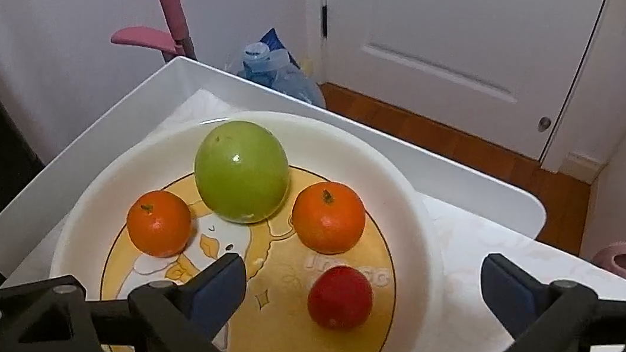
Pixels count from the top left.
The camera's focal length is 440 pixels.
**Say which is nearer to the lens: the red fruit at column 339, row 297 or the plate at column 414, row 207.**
I'd say the red fruit.

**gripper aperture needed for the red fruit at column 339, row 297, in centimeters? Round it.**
3 cm

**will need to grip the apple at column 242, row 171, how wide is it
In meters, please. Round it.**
That'd be about 0.05 m.

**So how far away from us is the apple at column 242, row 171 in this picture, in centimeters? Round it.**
Close to 22 cm.

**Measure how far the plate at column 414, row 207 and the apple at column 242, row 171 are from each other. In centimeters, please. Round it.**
9 cm

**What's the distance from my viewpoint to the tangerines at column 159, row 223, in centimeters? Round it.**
Somewhere near 21 cm.

